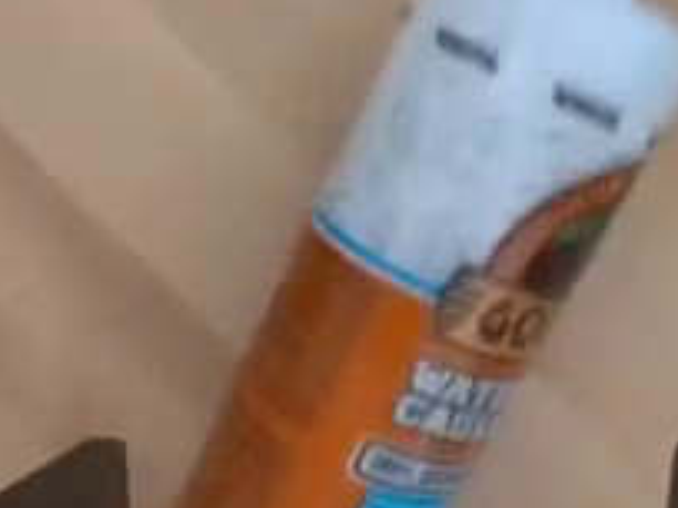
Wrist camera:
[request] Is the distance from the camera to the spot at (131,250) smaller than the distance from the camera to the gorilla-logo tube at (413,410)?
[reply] No
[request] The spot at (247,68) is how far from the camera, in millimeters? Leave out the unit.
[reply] 221
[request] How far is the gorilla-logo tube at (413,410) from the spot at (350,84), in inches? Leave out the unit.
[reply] 2.8
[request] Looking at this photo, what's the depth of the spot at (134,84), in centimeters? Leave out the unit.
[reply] 22.4
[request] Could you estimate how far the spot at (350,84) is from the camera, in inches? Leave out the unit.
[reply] 8.6
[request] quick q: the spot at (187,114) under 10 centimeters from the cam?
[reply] No
